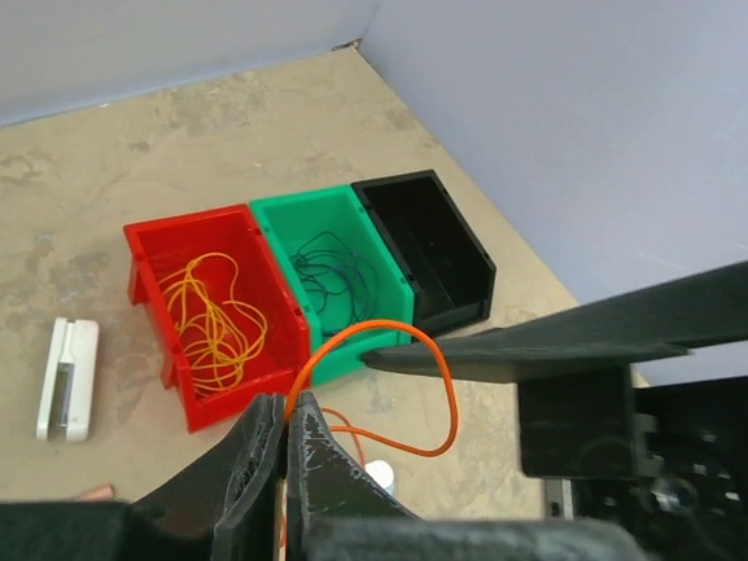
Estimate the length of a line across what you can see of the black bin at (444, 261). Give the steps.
Actual size: about 18.3 cm
Edges: (401, 176), (467, 325)
Size in pixels = sqrt((467 - 401)^2 + (325 - 176)^2) = 163 px
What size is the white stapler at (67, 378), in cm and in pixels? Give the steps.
Actual size: about 9.0 cm
Edges: (62, 427), (73, 322)
Size in pixels = sqrt((73 - 62)^2 + (427 - 322)^2) = 106 px
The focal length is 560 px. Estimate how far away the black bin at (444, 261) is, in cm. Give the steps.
Distance = focal length * actual size / size in pixels = 560 * 18.3 / 163 = 62.9 cm
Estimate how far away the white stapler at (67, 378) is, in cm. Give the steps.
Distance = focal length * actual size / size in pixels = 560 * 9.0 / 106 = 47.5 cm
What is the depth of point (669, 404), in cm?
19.2
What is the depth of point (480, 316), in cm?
62.9
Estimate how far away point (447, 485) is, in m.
0.556
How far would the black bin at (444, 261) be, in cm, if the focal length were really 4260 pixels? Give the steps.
Distance = focal length * actual size / size in pixels = 4260 * 18.3 / 163 = 478.3 cm
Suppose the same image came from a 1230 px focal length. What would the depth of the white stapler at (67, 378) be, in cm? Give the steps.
Distance = focal length * actual size / size in pixels = 1230 * 9.0 / 106 = 104.4 cm
